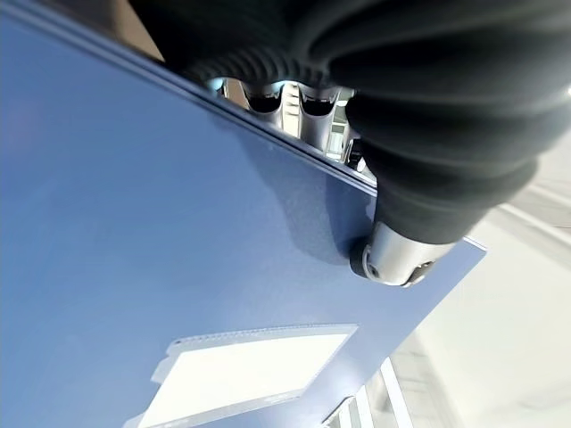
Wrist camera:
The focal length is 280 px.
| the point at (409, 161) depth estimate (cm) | 6.2 |
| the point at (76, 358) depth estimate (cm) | 9.3 |
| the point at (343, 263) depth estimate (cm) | 12.2 |
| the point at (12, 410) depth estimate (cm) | 9.3 |
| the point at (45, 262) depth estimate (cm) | 7.3 |
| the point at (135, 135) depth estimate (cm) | 6.5 |
